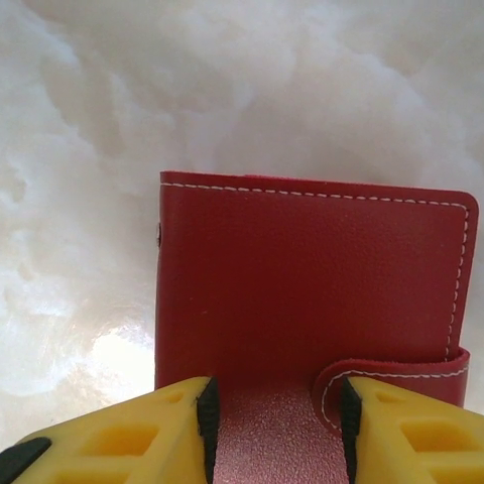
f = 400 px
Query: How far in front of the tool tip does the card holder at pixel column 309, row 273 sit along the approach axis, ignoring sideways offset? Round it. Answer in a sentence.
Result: Along the gripper's pointing direction, the card holder at pixel column 309, row 273 lies ahead of the fingertips by 1cm.
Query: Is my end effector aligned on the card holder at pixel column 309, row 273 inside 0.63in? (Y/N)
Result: N
